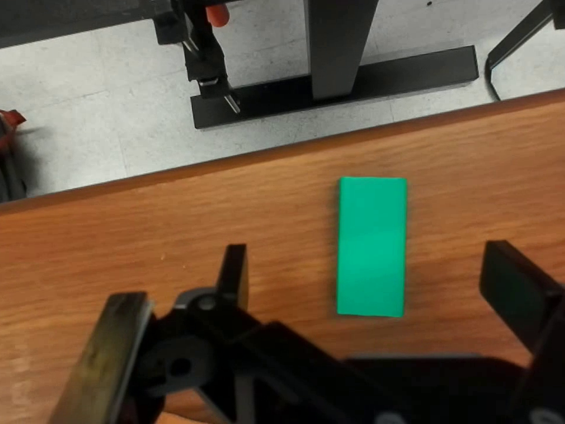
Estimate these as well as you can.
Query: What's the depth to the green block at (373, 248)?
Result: 7.9 inches.
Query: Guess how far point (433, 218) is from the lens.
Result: 8.2 inches.
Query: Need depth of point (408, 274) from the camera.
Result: 8.3 inches.
